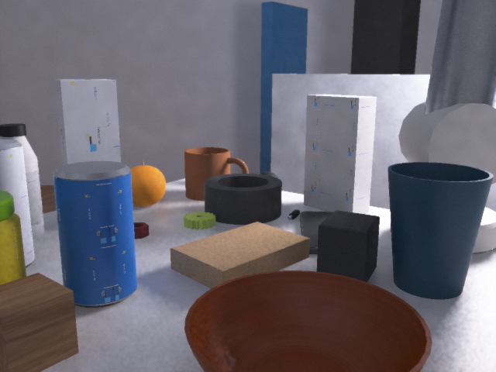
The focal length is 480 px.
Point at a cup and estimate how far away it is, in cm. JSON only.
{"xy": [435, 225], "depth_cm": 41.8}
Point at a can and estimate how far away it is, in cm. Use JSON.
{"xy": [96, 232], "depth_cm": 40.4}
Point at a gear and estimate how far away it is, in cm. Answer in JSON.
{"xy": [199, 220], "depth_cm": 63.3}
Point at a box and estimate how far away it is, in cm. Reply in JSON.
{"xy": [339, 152], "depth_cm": 68.4}
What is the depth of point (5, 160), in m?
0.469
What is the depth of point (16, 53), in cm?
322.5
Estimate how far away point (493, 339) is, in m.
0.375
